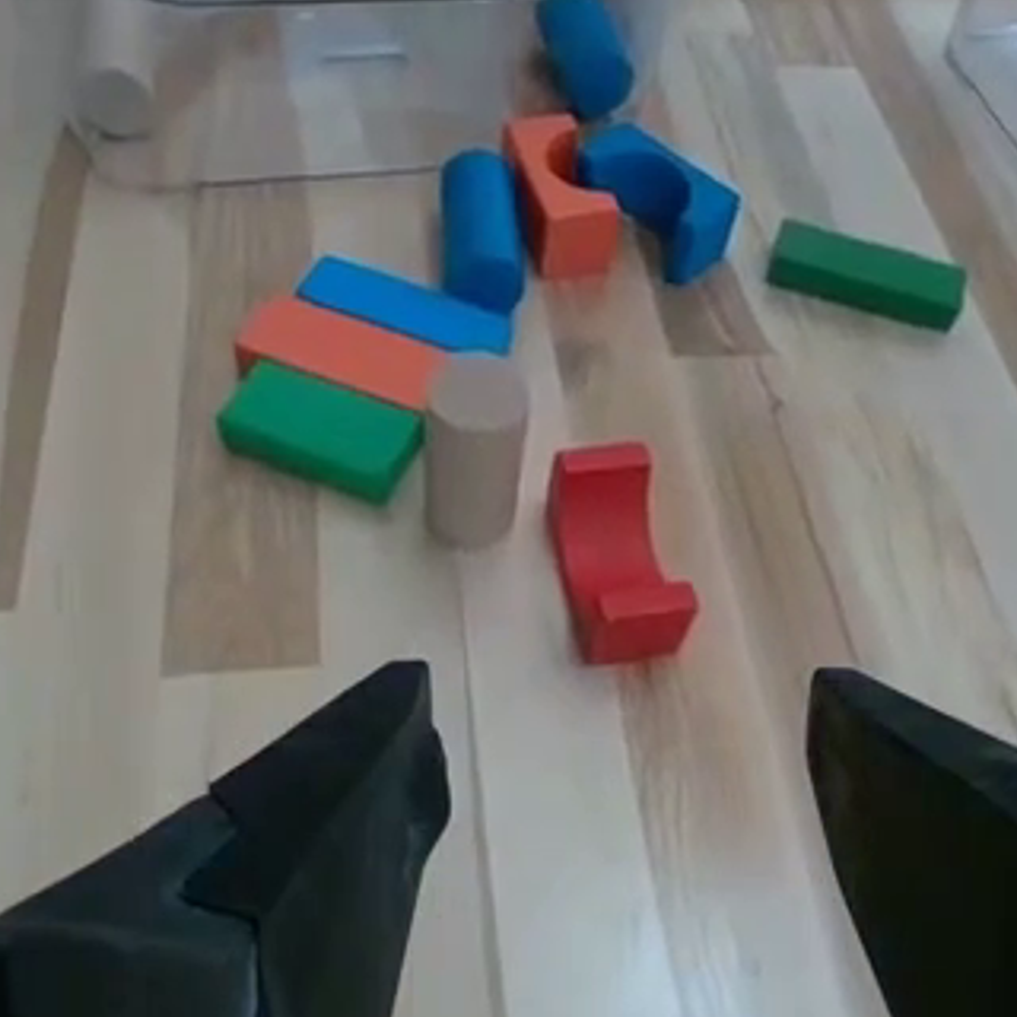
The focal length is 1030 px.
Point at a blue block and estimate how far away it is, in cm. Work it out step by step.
Position in the image: (348, 287)
Endpoints: (309, 274), (510, 344)
Apparent size = √((510 − 309)² + (344 − 274)²) = 213 px
Actual size ≈ 7.8 cm
Depth = focal length × actual size ÷ apparent size = 1030 × 7.8 ÷ 213 = 37.7 cm
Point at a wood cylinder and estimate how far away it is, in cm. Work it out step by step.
Position in the image: (475, 417)
Endpoints: (427, 451), (522, 451)
Apparent size = 522 − 427 = 95 px
Actual size ≈ 2.8 cm
Depth = focal length × actual size ÷ apparent size = 1030 × 2.8 ÷ 95 = 30.4 cm
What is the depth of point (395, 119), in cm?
45.0
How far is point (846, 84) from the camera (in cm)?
49.4
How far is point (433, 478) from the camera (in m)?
0.312
